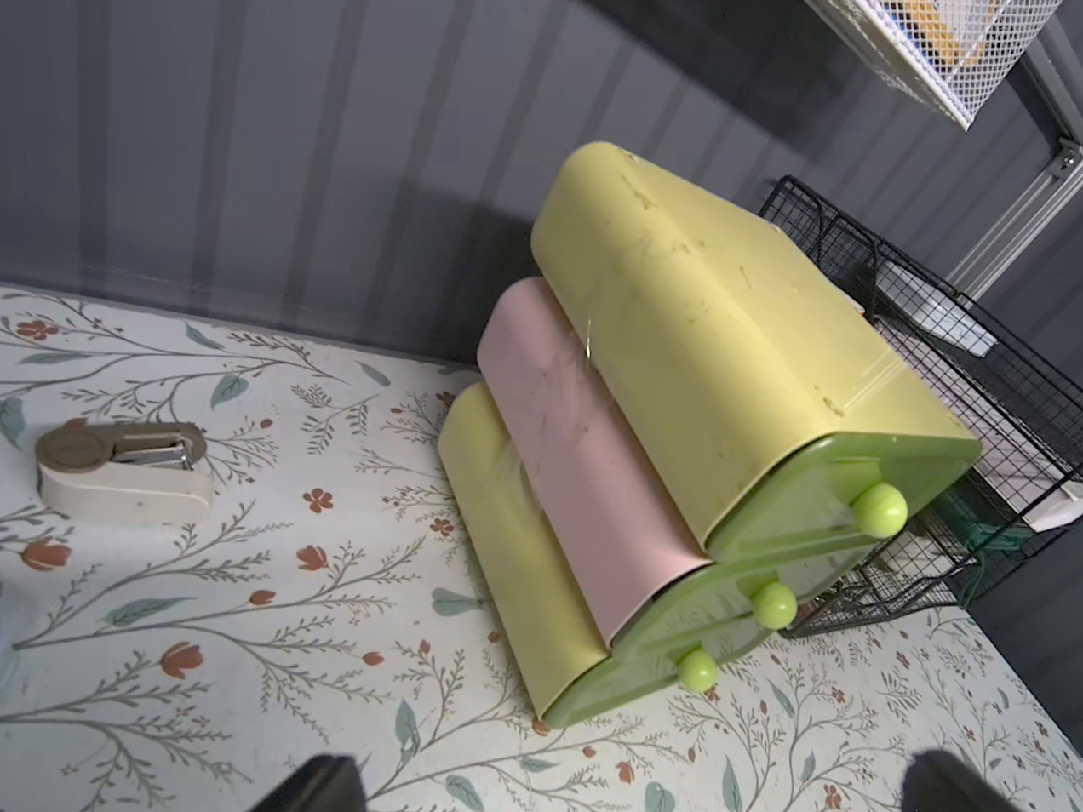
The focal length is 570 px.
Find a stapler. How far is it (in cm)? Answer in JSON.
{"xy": [115, 472], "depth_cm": 26.8}
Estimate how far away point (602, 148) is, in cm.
28.7
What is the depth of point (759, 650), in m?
0.454
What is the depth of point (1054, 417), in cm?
70.1
